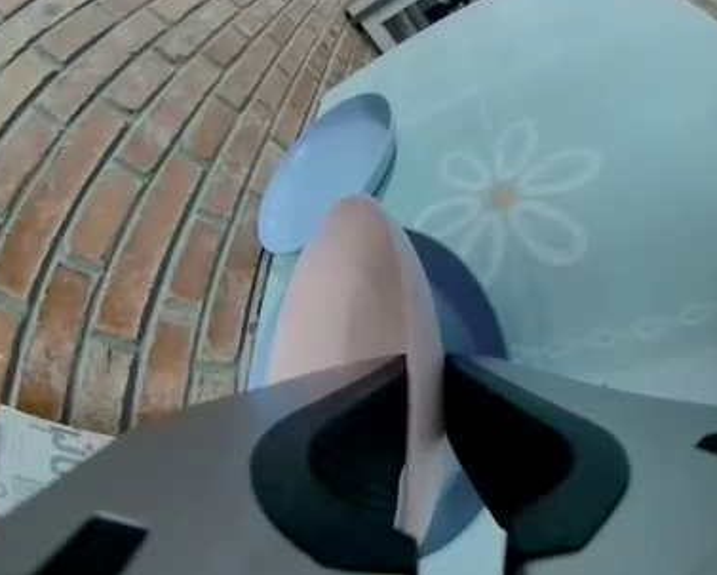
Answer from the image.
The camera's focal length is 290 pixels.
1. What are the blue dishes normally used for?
Serving or holding food
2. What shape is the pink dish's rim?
The pink dish has a smoothly curved, rounded rim.
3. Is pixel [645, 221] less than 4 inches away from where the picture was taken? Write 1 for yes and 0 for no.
0
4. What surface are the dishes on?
A pale blue-green surface with a flower pattern
